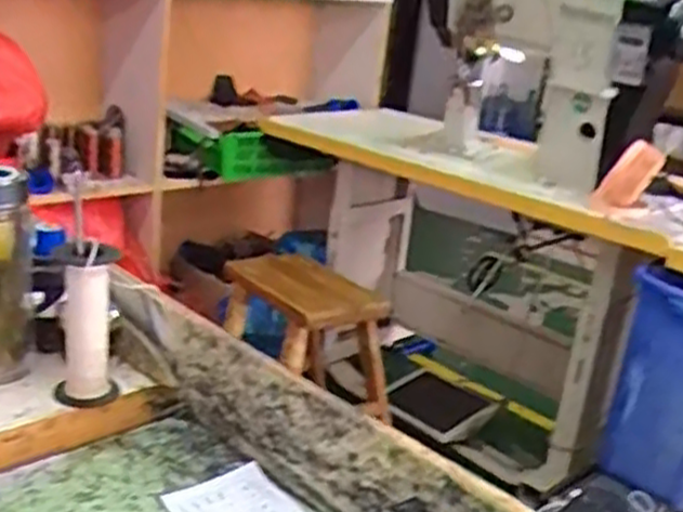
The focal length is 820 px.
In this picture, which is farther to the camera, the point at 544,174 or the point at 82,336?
the point at 544,174

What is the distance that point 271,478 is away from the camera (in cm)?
70.4

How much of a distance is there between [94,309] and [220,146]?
1491mm

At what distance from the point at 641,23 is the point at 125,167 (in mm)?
1232

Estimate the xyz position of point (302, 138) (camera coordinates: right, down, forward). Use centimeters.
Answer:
(-10.8, -32.4, 227.1)

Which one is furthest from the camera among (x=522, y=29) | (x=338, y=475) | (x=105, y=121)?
(x=105, y=121)

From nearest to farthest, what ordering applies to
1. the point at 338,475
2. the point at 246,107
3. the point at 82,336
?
1. the point at 338,475
2. the point at 82,336
3. the point at 246,107

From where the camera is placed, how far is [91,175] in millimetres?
2218

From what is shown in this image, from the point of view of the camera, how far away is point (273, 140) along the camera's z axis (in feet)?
7.513

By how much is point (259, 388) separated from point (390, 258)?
1.805 metres

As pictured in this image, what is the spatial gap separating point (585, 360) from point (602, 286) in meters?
0.181

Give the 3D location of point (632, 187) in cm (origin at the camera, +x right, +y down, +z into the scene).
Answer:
(56.4, -13.1, 164.0)

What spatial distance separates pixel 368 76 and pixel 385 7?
217 millimetres

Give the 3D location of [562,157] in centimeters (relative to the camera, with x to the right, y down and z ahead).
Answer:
(47.2, -21.0, 180.2)

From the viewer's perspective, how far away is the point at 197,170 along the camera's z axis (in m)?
2.291

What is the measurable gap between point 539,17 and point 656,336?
27.65 inches

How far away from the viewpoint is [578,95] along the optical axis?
1.743 meters

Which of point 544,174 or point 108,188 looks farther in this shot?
point 108,188

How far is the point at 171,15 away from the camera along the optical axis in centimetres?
205.2

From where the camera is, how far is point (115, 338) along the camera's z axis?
2.703 ft

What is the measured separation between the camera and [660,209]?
1690mm

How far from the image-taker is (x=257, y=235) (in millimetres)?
2579

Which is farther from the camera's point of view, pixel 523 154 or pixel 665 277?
pixel 523 154
